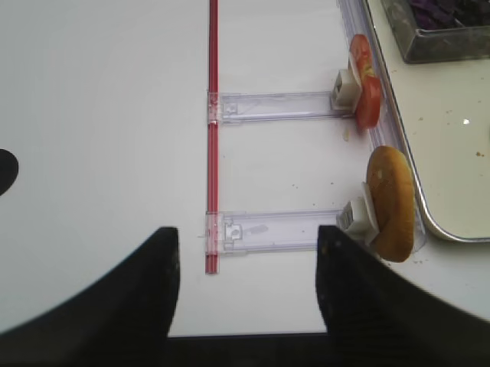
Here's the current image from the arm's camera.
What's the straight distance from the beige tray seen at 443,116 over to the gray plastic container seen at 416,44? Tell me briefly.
Just about 82 millimeters.
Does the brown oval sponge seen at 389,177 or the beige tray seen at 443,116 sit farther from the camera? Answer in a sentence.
The beige tray is farther.
